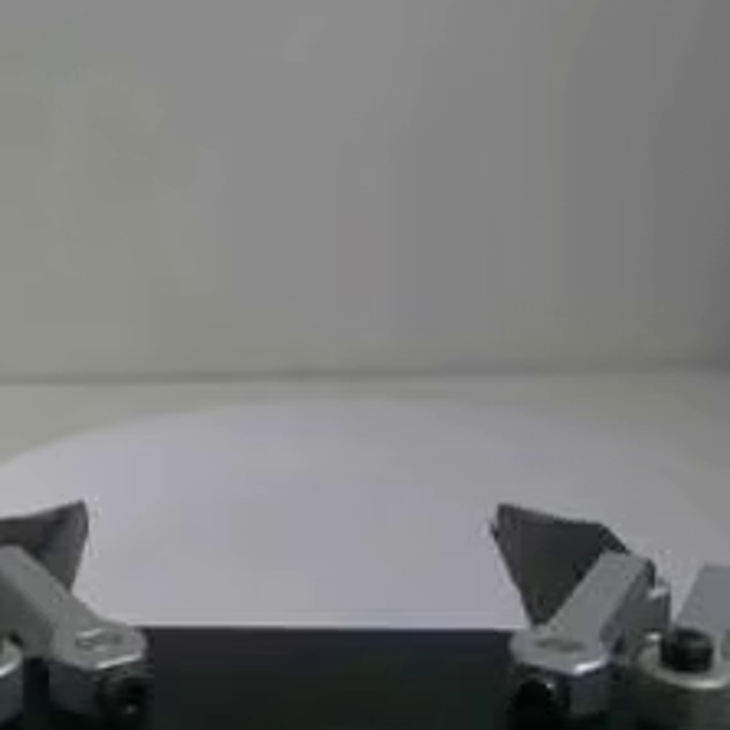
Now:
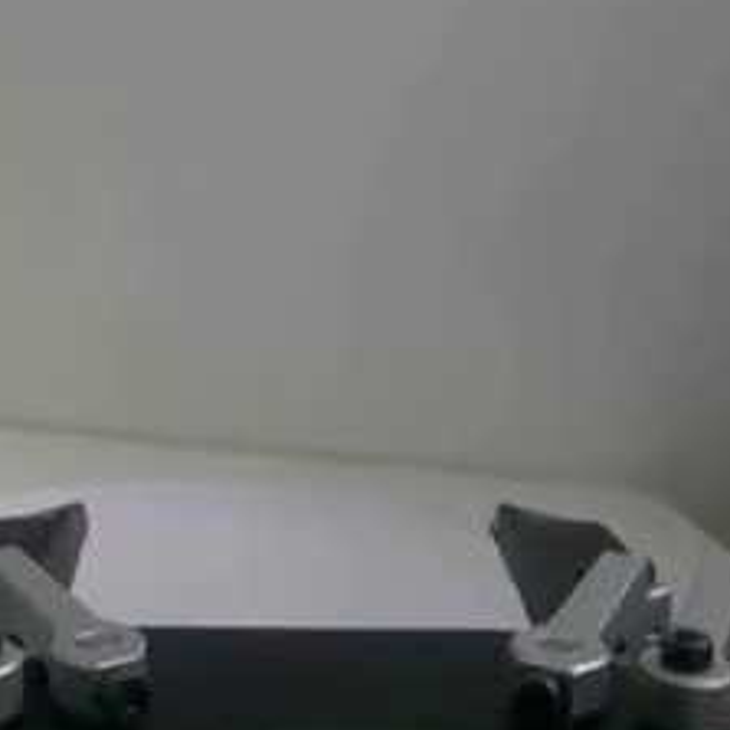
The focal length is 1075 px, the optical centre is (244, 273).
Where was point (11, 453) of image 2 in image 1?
[89, 403]
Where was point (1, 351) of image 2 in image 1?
[67, 308]
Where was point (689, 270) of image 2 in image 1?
out of view
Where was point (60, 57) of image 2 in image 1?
[85, 11]
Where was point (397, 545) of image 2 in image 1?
[473, 441]
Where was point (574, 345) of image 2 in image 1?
[636, 231]
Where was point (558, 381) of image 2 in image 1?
[623, 269]
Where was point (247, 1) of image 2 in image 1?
out of view
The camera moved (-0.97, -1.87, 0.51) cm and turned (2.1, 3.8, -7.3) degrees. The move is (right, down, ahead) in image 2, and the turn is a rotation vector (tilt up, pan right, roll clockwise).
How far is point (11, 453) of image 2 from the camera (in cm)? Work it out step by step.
In image 1: (89, 403)
Lens distortion: small
Without the rotation = (89, 403) rotated by (-2.1, -3.8, 7.3) degrees = (-3, 419)
Parallax in y = 419 − 453 = -34 px
Pixels from centre = 419 − 273 = 146 px
Depth = (focal length × move down − pixels from centre × move ahead) / parallax = (1075 × (-1.87) − 146 × 0.51) / (-34) = (-2010.25 − 74.46) / (-34) = -2084.71 / (-34) = 61.3 cm
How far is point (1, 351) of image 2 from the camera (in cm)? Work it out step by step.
In image 1: (67, 308)
Lens distortion: small
Without the rotation = (67, 308) rotated by (-2.1, -3.8, 7.3) degrees = (-13, 320)
Parallax in y = 320 − 351 = -31 px
Pixels from centre = 320 − 273 = 47 px
Depth = (focal length × move down − pixels from centre × move ahead) / parallax = (1075 × (-1.87) − 47 × 0.51) / (-31) = (-2010.25 − 23.97) / (-31) = -2034.22 / (-31) = 65.6 cm
